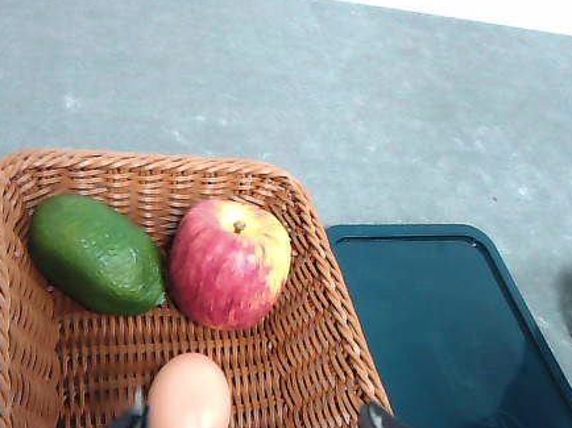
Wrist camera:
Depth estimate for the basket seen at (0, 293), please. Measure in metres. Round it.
0.29 m.
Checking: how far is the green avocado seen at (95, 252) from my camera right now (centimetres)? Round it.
32 cm.
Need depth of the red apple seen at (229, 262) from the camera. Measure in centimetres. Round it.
32 cm.
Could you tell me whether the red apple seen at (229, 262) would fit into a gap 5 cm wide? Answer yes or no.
No.
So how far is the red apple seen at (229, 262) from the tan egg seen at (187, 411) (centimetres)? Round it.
8 cm.
